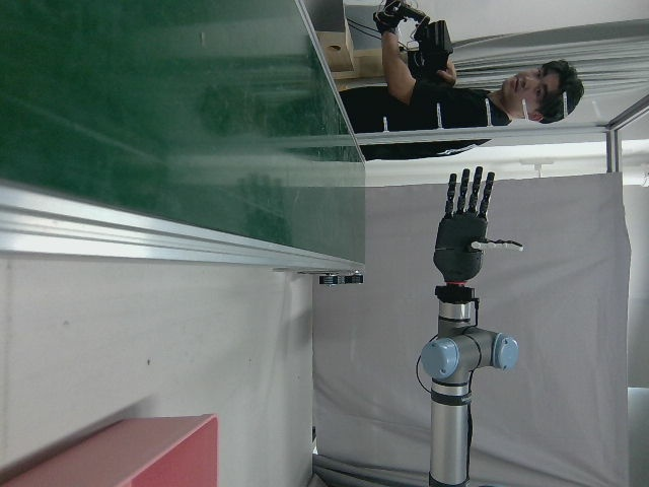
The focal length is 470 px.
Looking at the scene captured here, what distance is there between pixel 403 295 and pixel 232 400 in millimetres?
749

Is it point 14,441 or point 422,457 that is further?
point 422,457

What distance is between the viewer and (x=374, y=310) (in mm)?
1492

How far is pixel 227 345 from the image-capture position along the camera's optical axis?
33.25 inches

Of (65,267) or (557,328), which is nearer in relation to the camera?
(65,267)

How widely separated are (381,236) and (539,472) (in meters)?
0.814

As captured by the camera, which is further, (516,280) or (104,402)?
(516,280)

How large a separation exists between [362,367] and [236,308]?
2.311 ft

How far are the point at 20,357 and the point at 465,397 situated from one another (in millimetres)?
743

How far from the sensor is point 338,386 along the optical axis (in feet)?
4.873

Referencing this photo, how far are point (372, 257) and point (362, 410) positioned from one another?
48.1cm

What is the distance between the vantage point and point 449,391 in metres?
0.882

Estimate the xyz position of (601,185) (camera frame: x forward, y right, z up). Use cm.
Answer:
(140.3, 82.9, 17.5)

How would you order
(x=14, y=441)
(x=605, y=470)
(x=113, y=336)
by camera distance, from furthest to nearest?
(x=605, y=470), (x=113, y=336), (x=14, y=441)

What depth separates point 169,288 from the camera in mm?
648

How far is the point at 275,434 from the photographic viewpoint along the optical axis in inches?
44.60

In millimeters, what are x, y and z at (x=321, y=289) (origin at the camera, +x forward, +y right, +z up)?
(1537, -14, -152)

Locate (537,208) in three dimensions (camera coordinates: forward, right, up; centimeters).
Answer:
(142.5, 64.6, 10.7)

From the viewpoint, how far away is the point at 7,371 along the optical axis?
0.386m

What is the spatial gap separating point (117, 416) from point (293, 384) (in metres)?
0.810

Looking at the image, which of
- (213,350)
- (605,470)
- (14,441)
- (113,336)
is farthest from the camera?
(605,470)

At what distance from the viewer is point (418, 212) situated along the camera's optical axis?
1.509 meters

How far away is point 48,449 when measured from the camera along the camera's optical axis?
42.6cm
